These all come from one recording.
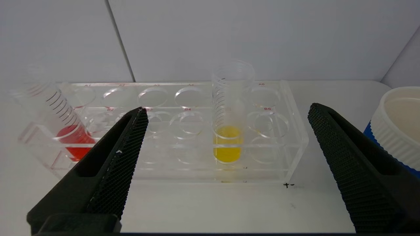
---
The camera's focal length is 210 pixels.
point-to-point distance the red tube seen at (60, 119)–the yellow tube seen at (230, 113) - 0.14 m
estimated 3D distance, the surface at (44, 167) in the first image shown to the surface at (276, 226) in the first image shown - 0.25 m
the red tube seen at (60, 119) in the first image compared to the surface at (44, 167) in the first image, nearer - the red tube seen at (60, 119) in the first image
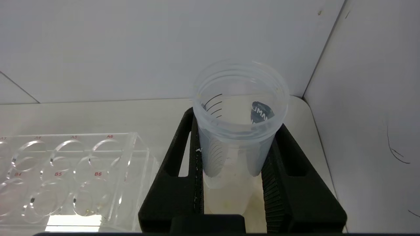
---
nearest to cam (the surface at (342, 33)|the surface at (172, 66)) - the surface at (342, 33)
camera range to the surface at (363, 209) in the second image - 0.17 m
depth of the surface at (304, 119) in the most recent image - 0.28 m
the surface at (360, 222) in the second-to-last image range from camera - 0.08 m
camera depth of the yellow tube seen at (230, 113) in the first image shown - 0.20 m
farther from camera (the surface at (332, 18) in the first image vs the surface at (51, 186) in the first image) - the surface at (332, 18) in the first image
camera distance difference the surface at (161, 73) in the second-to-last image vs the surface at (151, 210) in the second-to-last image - 0.13 m
